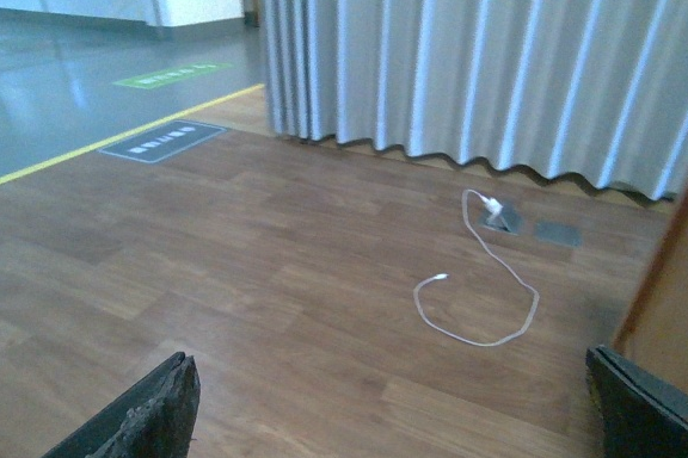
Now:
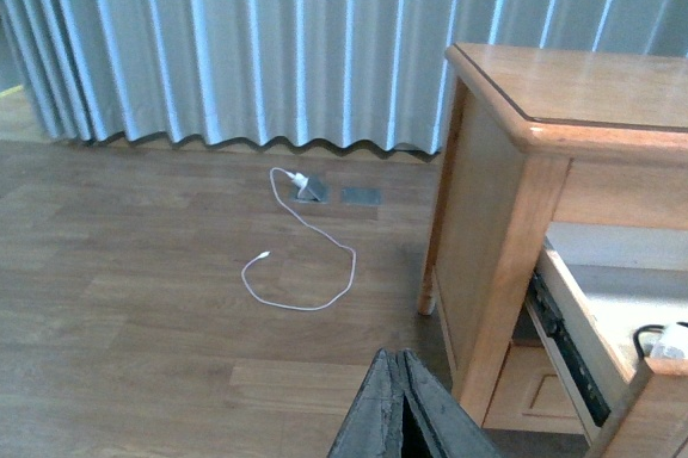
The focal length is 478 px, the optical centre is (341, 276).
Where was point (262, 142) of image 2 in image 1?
[461, 160]
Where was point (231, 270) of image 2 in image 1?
[405, 285]
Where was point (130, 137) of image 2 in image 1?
[340, 140]
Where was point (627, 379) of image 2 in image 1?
out of view
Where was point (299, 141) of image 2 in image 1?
[500, 164]
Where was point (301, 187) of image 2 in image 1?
[493, 213]
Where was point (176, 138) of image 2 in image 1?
[379, 146]
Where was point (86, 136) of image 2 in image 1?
[303, 135]
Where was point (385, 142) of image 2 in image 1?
[597, 178]
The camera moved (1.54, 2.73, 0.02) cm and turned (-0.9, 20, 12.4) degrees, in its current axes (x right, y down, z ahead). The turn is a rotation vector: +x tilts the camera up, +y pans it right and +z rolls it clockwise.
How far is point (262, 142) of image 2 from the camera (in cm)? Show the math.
Same point in image 1: (461, 160)
Lens distortion: small
Corrected for the turn = (461, 160) rotated by (0.9, -20, -12.4) degrees = (265, 149)
Disparity in y = 149 - 142 = 7 px, too small to triangulate
Estimated depth: about 169.7 cm
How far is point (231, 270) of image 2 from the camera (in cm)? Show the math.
Same point in image 1: (405, 285)
Lens distortion: small
Corrected for the turn = (405, 285) rotated by (0.9, -20, -12.4) degrees = (237, 282)
Disparity in y = 282 - 270 = 12 px
Pixels from centre = 282 - 276 = 6 px
Depth = (focal length * move down - pixels from centre * move ahead) / disparity = (478 * 2.73 - 6 * 0.02) / 12 = (1304.94 - 0.12) / 12 = 1304.82 / 12 = 108.7 cm
